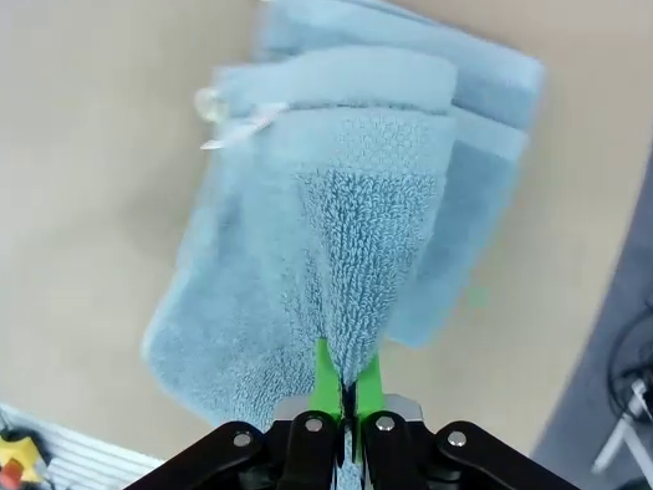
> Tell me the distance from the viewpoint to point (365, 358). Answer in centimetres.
13.0 centimetres
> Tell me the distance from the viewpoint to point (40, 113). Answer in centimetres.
29.1 centimetres
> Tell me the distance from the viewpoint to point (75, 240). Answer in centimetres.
32.2 centimetres
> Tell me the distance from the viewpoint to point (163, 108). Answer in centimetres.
28.3 centimetres
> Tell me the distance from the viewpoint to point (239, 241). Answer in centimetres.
22.5 centimetres
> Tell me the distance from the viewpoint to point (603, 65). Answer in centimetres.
24.5 centimetres
